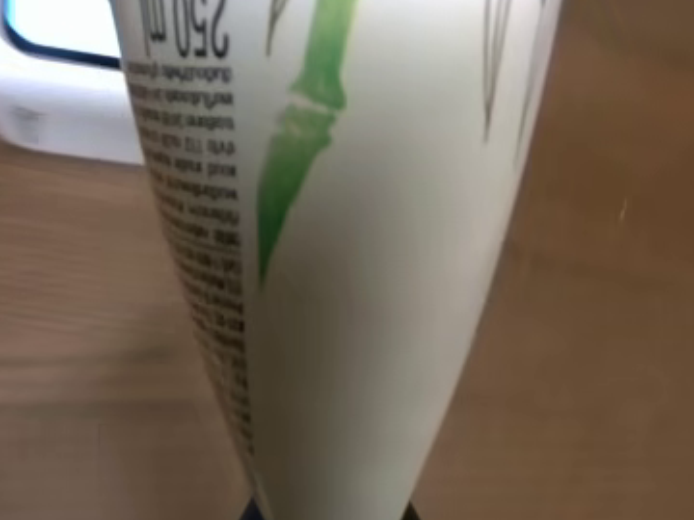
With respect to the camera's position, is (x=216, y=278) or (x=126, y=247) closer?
(x=216, y=278)

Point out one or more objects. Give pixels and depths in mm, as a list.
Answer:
- white tube [347,222]: 58 mm
- white barcode scanner [47,49]: 285 mm

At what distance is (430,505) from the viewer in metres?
0.346

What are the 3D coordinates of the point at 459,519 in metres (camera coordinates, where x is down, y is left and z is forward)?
(0.146, -0.063, 0.348)

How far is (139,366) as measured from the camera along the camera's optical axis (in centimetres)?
32.6

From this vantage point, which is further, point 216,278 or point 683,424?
point 683,424

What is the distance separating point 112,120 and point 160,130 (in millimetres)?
281

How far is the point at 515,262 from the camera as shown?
389 mm

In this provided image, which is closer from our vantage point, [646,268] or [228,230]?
[228,230]

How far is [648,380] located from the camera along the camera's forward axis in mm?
393

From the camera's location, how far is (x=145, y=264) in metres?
0.337

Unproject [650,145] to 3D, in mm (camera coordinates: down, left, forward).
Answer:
(-78, -208, 430)

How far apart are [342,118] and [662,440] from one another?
0.406 m

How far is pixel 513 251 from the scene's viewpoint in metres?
0.390

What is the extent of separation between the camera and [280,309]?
60mm

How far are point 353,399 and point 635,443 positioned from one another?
37.9 centimetres

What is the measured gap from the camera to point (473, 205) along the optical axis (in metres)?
0.062

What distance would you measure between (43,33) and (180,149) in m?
0.270
